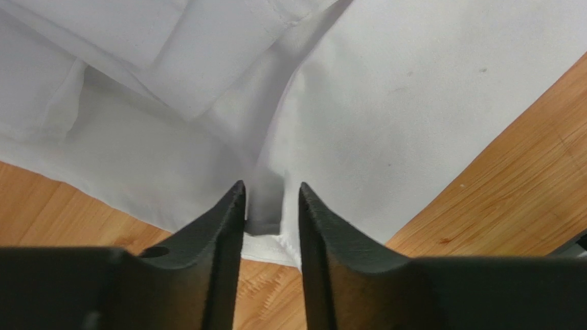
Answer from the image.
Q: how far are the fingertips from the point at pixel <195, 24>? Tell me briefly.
approx 7.6 cm

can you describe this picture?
a dark two-fingered gripper reaches over a piece of white or pale grey cloth spread and folded on a brown wooden surface.

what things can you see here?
pale cloth, wooden surface, black gripper fingers

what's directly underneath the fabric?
a wooden surface

